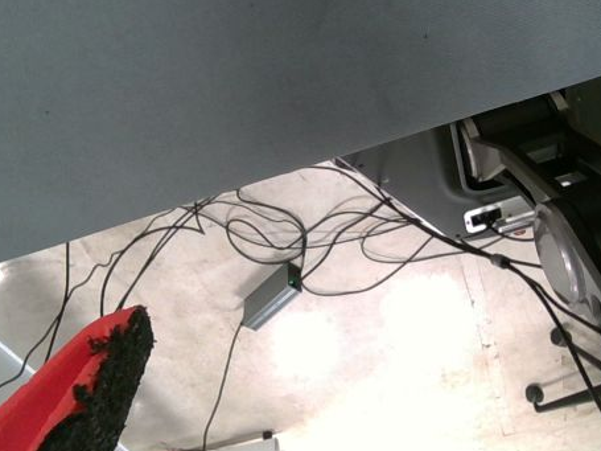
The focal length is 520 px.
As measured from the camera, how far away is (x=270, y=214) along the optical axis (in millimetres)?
1351

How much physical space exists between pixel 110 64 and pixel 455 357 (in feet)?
5.689

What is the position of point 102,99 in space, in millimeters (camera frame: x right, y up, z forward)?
(-79, 51, 210)

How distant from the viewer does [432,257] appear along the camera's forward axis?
4.758 feet

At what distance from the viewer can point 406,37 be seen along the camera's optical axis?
200mm

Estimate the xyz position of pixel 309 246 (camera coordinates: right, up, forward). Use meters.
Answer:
(0.027, -0.057, 1.417)

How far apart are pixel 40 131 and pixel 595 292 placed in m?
0.450

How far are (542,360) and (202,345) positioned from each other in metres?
1.177

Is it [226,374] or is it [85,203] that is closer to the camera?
[85,203]

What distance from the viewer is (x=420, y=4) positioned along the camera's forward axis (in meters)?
0.192

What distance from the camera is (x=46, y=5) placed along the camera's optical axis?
0.187 metres

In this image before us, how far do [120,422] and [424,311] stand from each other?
157.8 centimetres

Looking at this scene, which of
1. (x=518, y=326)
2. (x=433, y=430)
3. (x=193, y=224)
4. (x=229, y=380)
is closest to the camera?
(x=193, y=224)

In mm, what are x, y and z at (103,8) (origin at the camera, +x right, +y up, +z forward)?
(-71, 79, 188)

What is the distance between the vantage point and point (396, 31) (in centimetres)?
19.8

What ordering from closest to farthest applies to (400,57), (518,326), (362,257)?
1. (400,57)
2. (362,257)
3. (518,326)

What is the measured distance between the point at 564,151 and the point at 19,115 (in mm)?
745

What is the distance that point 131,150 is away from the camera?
0.225m

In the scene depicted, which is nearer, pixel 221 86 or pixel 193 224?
pixel 221 86

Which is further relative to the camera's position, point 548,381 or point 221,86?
point 548,381

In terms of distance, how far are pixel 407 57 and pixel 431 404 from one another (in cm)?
191.4

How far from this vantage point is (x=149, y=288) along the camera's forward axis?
58.61 inches

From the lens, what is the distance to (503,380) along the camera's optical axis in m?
1.841
